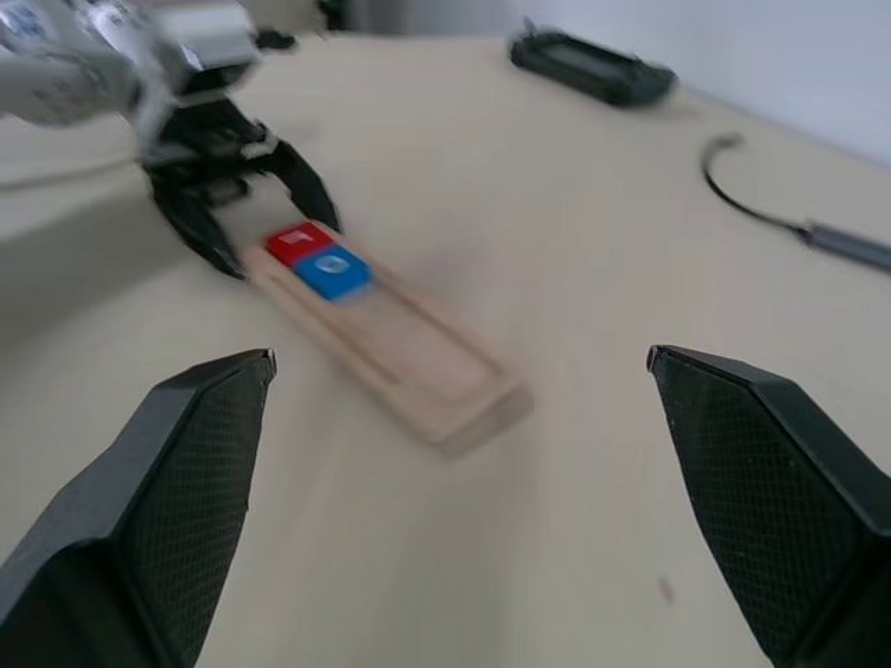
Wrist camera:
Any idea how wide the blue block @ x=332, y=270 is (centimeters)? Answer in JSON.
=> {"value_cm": 3.4}
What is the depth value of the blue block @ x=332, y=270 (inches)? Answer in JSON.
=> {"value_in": 11.8}
